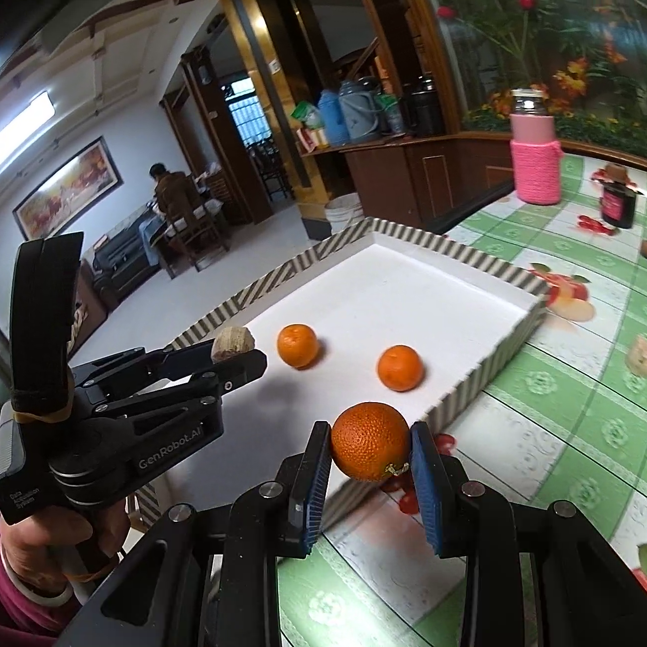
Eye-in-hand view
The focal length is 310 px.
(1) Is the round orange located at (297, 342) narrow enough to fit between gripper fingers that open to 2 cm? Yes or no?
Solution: no
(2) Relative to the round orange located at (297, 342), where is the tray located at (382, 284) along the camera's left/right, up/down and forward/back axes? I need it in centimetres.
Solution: right by 6.9 cm / up by 6.1 cm / forward by 7.0 cm
